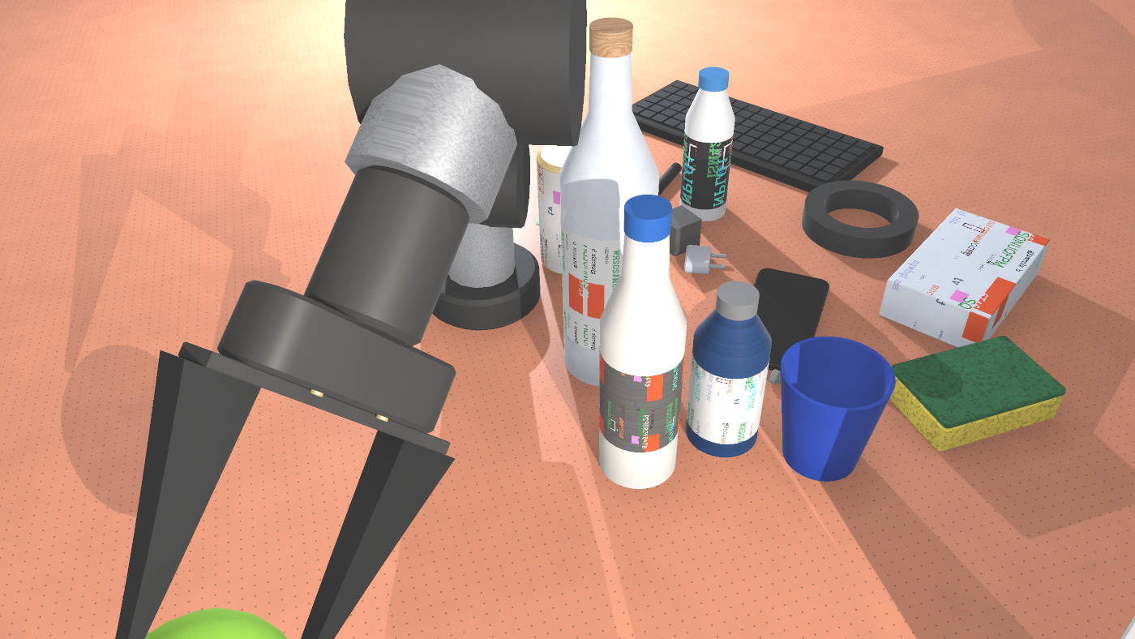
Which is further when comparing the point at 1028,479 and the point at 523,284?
the point at 523,284

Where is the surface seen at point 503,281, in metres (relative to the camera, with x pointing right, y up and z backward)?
(-0.060, 0.035, -0.849)

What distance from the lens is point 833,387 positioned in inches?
28.20

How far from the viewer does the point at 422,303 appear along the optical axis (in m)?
0.371

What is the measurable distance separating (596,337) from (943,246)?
1.190ft

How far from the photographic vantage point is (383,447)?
39.9 cm

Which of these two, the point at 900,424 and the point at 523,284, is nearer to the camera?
the point at 900,424

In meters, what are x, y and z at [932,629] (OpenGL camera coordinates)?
(0.238, -0.202, -0.598)

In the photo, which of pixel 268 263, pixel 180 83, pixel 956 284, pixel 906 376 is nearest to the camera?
pixel 906 376

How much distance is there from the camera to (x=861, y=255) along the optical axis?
92.7cm

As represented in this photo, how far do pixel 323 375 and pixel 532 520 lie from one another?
358 millimetres

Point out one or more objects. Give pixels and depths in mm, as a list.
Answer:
- bottle [708,147]: 932 mm

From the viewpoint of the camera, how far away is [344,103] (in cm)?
123.3

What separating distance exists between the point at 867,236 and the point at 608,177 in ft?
1.211

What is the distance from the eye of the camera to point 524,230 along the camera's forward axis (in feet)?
3.215

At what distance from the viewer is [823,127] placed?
1123 millimetres

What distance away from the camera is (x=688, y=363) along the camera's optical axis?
0.808m

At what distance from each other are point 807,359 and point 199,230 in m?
0.661
